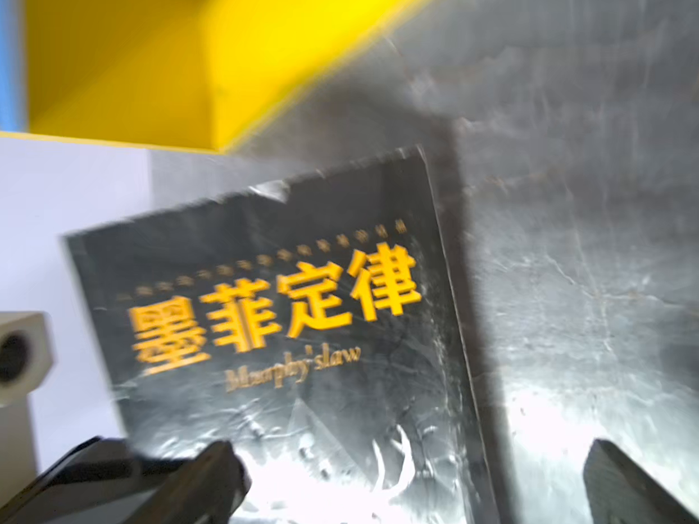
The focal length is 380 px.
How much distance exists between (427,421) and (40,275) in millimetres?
643

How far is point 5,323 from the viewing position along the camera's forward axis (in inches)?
7.09

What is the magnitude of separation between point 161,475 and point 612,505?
0.170 meters

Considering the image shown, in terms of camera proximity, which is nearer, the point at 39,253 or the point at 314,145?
the point at 314,145

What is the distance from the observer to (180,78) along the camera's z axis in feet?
1.088

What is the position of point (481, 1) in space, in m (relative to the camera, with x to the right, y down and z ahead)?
(0.051, -0.094, 0.135)

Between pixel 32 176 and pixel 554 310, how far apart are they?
0.687 m

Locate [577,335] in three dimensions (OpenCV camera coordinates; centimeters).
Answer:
(7.8, 2.3, 11.9)

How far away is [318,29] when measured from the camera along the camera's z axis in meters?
0.206

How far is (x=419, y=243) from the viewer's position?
149mm

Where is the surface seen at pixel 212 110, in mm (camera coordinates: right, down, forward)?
(-114, -122, 342)

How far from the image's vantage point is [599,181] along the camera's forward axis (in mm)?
108

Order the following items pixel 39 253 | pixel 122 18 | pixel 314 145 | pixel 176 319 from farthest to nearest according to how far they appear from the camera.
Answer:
pixel 39 253
pixel 122 18
pixel 314 145
pixel 176 319

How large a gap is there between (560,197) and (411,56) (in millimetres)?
93

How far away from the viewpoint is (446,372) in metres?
0.151

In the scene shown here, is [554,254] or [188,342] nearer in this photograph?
[554,254]

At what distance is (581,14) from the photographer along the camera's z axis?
0.107m

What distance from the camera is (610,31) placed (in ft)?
0.331

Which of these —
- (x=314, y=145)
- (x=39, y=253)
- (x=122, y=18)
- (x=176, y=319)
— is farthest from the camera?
(x=39, y=253)

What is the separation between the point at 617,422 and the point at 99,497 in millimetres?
197

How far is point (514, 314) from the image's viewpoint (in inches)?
5.41

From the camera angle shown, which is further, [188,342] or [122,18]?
[122,18]

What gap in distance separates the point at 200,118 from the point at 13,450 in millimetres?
244
